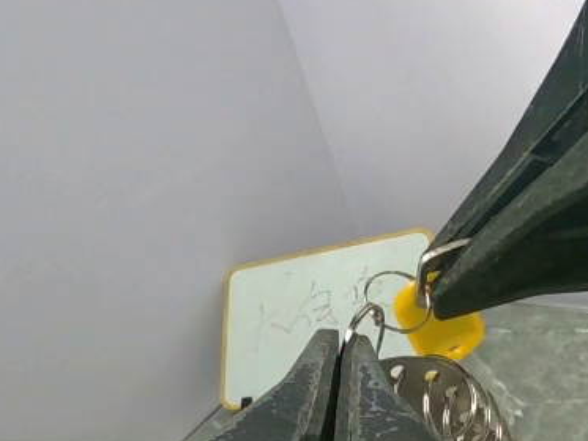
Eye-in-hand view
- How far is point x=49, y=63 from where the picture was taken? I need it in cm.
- 70.4 cm
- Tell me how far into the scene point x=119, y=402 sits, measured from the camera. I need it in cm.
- 76.4 cm
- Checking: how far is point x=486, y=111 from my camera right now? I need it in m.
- 0.774 m
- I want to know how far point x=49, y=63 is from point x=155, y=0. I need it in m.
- 0.157 m
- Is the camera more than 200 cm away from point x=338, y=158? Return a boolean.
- false
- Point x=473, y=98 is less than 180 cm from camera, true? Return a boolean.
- true
